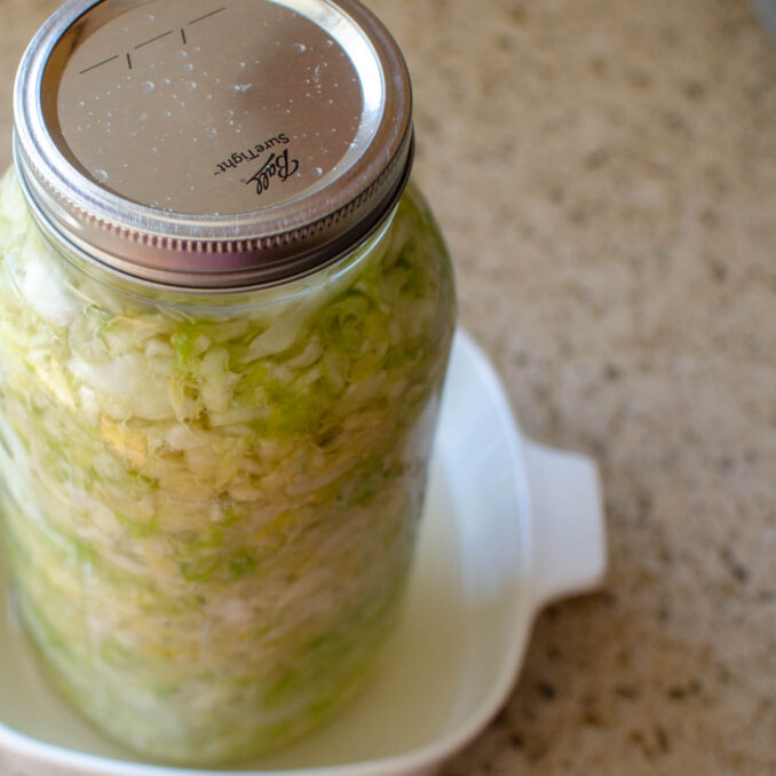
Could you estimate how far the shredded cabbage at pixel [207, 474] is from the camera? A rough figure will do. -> ~40 centimeters
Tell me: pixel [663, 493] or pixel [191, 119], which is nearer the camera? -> Pixel [191, 119]
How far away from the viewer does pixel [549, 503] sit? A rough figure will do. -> ~53 centimeters
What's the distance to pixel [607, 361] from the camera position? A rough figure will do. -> ~61 centimeters
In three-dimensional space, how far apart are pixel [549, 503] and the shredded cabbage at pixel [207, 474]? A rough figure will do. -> ~17 centimeters
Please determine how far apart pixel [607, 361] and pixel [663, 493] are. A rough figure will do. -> ~6 centimeters
